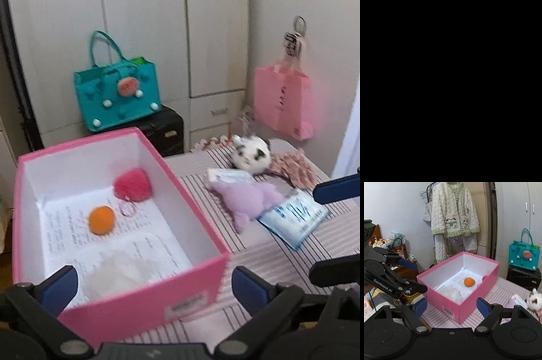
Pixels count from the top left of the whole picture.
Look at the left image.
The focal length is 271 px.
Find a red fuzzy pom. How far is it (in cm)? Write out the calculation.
Position in the image: (133, 185)
Endpoints: (124, 172), (139, 202)
Apparent size = √((139 − 124)² + (202 − 172)²) = 34 px
Real size ≈ 5.7 cm
Depth = focal length × real size / apparent size = 271 × 5.7 / 34 = 45.4 cm
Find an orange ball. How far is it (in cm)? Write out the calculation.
Position in the image: (101, 219)
Endpoints: (101, 206), (101, 235)
Apparent size = 235 − 206 = 29 px
Real size ≈ 4.4 cm
Depth = focal length × real size / apparent size = 271 × 4.4 / 29 = 41.1 cm
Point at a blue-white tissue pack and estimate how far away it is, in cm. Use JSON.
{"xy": [293, 217], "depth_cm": 39.7}
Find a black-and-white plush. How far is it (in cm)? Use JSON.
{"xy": [252, 154], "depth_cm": 46.3}
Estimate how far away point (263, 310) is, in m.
0.08
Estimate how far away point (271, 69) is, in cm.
98.1
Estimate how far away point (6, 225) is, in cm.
111.4
